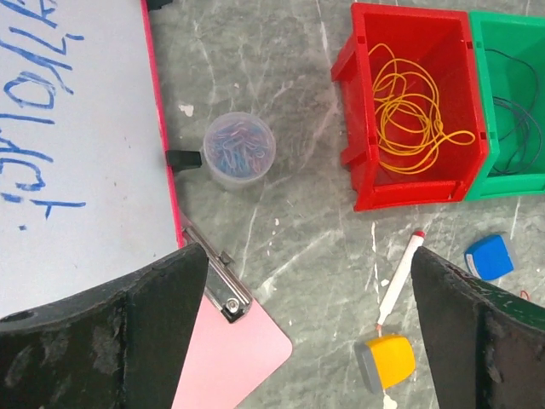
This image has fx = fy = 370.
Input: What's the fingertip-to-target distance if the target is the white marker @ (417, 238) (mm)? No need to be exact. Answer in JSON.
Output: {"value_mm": 264}
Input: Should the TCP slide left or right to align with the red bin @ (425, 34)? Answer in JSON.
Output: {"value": "right"}
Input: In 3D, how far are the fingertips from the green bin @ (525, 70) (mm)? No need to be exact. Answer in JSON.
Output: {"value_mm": 406}
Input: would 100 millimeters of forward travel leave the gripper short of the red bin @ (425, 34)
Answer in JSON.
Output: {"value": true}
